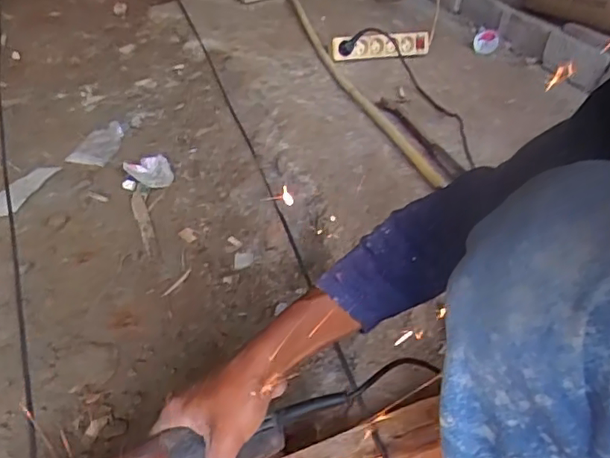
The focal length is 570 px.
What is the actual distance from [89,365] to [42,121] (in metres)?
0.672

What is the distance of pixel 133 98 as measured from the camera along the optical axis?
1.311 metres

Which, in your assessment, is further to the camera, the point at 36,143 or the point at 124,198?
the point at 36,143

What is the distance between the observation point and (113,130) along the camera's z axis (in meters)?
1.215

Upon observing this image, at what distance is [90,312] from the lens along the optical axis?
84.6cm

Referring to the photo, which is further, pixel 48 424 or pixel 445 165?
pixel 445 165

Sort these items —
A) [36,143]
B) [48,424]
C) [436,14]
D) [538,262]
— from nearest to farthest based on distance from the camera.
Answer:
1. [538,262]
2. [48,424]
3. [36,143]
4. [436,14]

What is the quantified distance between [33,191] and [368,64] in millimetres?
802

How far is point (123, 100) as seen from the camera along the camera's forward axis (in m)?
1.312

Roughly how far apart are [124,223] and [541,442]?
2.768 feet

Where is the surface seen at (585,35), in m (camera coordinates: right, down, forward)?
(0.676, -0.466, 1.371)

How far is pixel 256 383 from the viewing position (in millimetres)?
483

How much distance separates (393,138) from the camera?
44.14 inches

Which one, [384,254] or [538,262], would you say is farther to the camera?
[384,254]

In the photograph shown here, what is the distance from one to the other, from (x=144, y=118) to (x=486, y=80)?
816 millimetres

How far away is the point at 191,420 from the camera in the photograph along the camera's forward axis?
49.9cm

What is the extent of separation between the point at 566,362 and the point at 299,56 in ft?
3.953

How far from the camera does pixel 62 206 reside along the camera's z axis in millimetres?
1023

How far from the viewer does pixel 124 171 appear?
110.0 cm

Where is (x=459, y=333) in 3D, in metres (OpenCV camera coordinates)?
(0.079, 0.054, 0.291)

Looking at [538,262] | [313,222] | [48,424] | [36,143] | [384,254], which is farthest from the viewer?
[36,143]

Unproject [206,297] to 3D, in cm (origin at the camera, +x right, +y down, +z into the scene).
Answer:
(-15.2, 10.6, 88.2)

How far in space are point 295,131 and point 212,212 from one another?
237 mm
